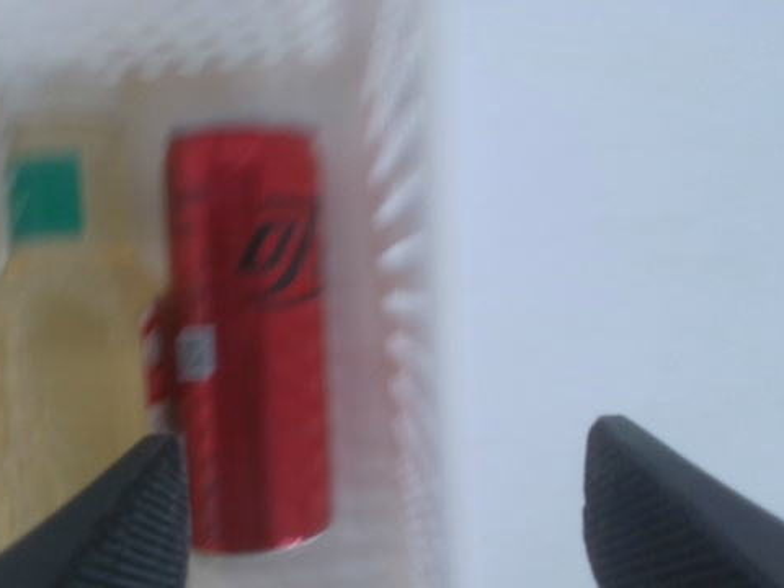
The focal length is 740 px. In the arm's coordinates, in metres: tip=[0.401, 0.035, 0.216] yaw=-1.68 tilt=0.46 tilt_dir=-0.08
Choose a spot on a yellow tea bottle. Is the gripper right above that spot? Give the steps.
Yellow tea bottle: pixel (51, 351)
Where the gripper would land: (394, 398)
Gap right in the picture: about -0.103 m
Gap up in the picture: about 0.025 m
Picture right, in the arm's axes = (cos(yaw), sin(yaw)) = (cos(-1.68), sin(-1.68)) = (-0.109, -0.994)
Picture up, in the arm's axes = (-sin(yaw), cos(yaw)) = (0.994, -0.109)
Move = gap right * picture right + gap up * picture up = -0.103 * (-0.109, -0.994) + 0.025 * (0.994, -0.109) = (0.036, 0.100) m
Target = tip + move = (0.401, 0.035) + (0.036, 0.100) = (0.437, 0.135) m
Length of the move = sqrt(0.036^2 + 0.100^2) = 0.106 m
Lined up (within 0.02 m)? 0.106 >= 0.02, so no
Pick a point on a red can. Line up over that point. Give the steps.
Red can: pixel (250, 335)
Where the gripper would land: (394, 398)
Gap right in the picture: about -0.044 m
Gap up in the picture: about 0.026 m
Picture right, in the arm's axes = (cos(yaw), sin(yaw)) = (cos(-1.68), sin(-1.68)) = (-0.109, -0.994)
Picture up, in the arm's axes = (-sin(yaw), cos(yaw)) = (0.994, -0.109)
Move = gap right * picture right + gap up * picture up = -0.044 * (-0.109, -0.994) + 0.026 * (0.994, -0.109) = (0.031, 0.041) m
Target = tip + move = (0.401, 0.035) + (0.031, 0.041) = (0.432, 0.076) m
Length of the move = sqrt(0.031^2 + 0.041^2) = 0.051 m
Lined up before moving (within 0.02 m)? 0.051 >= 0.02, so no
